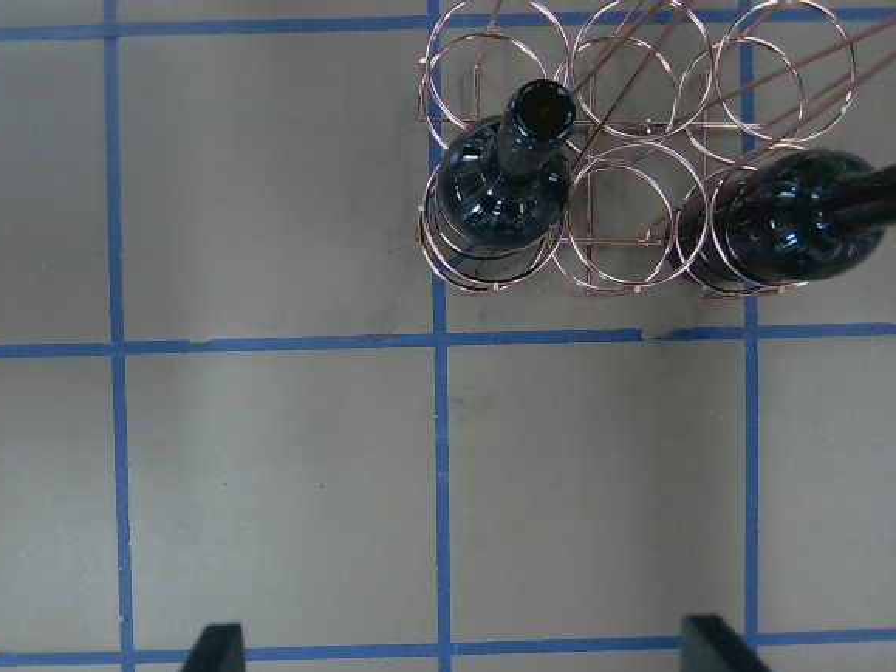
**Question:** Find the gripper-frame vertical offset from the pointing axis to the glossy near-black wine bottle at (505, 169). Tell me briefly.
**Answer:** You'd move 13.7 cm up.

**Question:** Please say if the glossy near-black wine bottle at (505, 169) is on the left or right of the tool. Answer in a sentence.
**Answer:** Relative to my fingers, the glossy near-black wine bottle at (505, 169) is on my right.

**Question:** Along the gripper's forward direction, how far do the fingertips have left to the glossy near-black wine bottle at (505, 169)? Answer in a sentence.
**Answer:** Along the tool axis, the glossy near-black wine bottle at (505, 169) sits beyond the tool tip by 19.2 cm.

